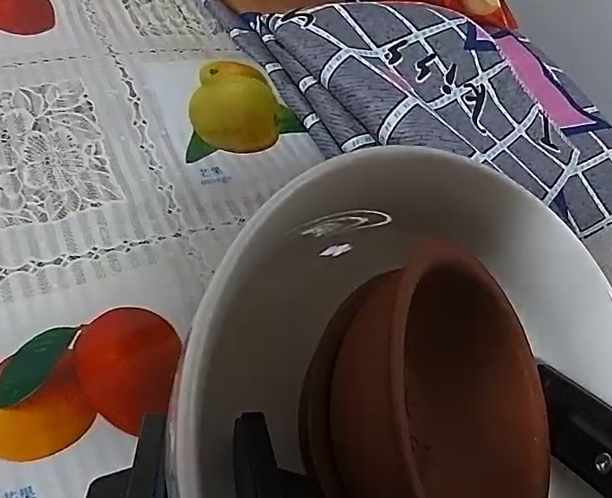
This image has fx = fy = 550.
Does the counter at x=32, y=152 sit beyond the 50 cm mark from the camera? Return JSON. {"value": false}
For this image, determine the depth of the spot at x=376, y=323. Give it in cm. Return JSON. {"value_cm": 9.8}
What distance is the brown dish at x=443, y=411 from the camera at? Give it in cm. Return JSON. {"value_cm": 13.3}
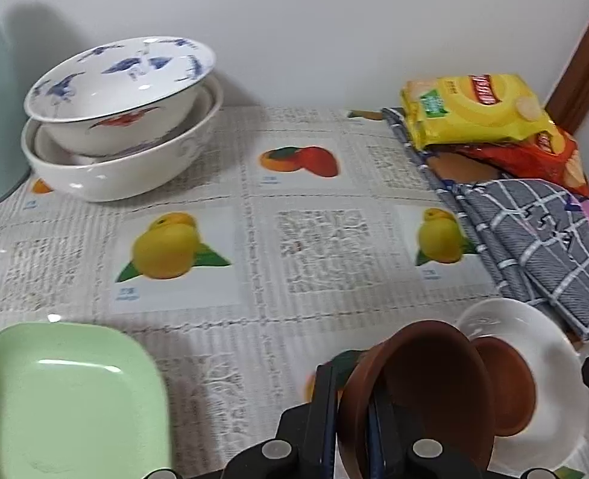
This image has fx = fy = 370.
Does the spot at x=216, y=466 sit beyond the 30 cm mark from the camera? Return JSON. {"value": false}
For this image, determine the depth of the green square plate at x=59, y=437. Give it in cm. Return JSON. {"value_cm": 16.8}
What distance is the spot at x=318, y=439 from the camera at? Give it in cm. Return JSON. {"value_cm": 7.4}
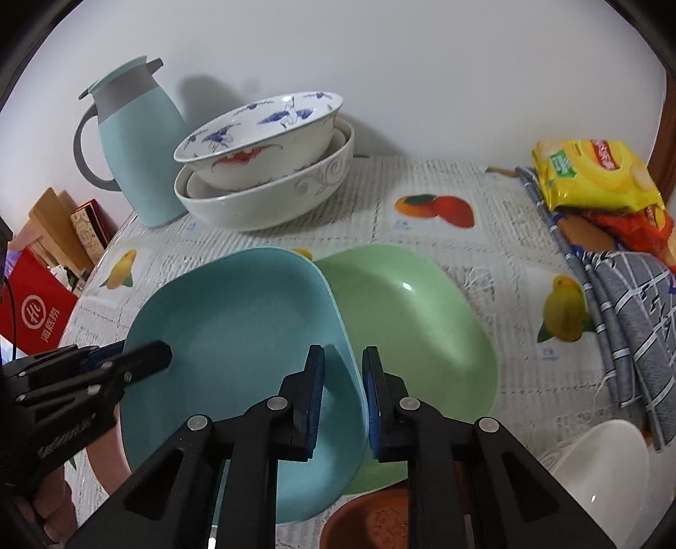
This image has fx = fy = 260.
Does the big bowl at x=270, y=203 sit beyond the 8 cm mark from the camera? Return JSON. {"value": true}
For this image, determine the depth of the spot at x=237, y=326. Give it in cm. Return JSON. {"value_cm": 14.3}
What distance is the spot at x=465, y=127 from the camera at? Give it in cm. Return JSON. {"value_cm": 27.4}
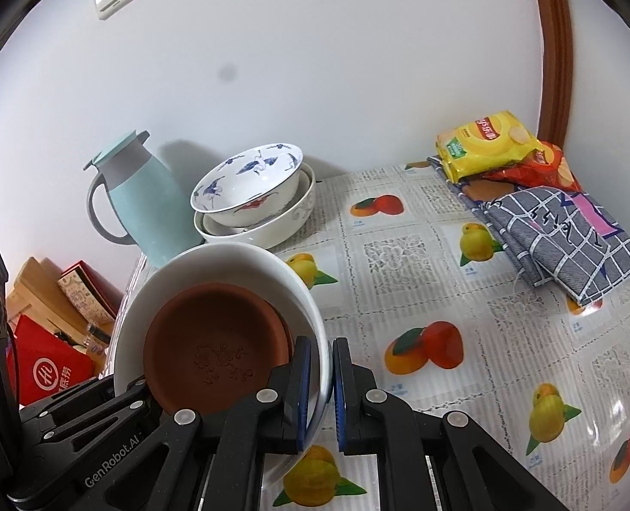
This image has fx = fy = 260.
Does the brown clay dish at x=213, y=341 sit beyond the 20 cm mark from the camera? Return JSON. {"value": false}
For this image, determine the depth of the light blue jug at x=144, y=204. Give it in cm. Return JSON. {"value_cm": 33.9}
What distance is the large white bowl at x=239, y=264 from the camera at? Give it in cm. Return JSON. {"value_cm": 13.3}
